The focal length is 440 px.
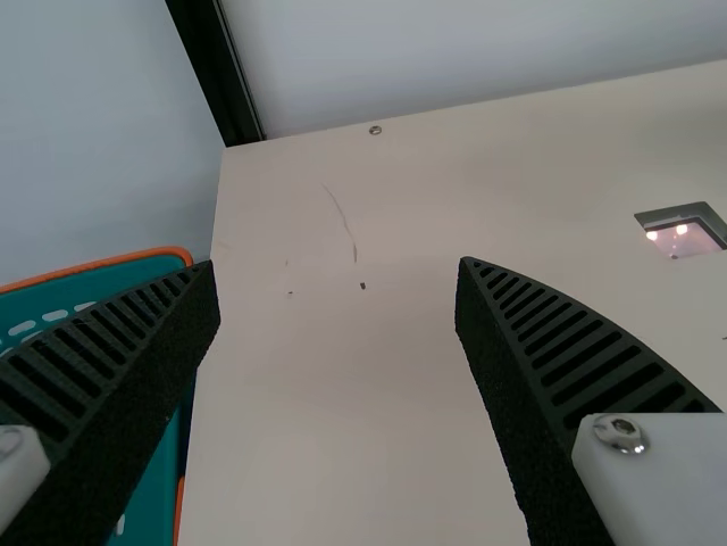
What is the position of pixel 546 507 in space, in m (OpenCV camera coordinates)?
(0.032, 0.042, 0.076)

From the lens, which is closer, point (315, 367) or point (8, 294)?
point (315, 367)

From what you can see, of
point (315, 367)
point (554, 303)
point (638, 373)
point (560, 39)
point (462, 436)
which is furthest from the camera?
point (560, 39)

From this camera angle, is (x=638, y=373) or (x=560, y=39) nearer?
(x=638, y=373)

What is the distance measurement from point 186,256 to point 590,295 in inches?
14.40

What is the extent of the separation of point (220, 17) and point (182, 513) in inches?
15.95

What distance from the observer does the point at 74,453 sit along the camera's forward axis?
71 millimetres

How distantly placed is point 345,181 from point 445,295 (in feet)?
0.536

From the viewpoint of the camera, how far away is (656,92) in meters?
0.477

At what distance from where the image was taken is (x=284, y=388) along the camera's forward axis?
305 mm

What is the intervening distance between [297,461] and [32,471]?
0.753 ft

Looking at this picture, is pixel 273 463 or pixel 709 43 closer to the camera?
pixel 273 463

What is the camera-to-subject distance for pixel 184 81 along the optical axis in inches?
18.72

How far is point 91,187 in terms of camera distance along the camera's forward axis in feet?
1.833

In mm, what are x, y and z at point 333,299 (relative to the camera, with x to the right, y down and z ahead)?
(-24, 26, 347)

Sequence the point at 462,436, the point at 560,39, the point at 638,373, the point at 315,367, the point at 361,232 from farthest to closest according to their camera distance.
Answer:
the point at 560,39 → the point at 361,232 → the point at 315,367 → the point at 462,436 → the point at 638,373

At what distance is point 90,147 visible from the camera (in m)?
0.517

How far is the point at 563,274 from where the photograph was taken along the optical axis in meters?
0.338

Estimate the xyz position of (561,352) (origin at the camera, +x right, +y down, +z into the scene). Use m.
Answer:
(0.041, 0.018, 0.090)

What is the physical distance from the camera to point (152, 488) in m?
0.295

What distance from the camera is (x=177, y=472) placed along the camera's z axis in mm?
300

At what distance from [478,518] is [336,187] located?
0.980ft

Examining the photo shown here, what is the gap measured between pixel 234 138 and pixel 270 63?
3.52 inches
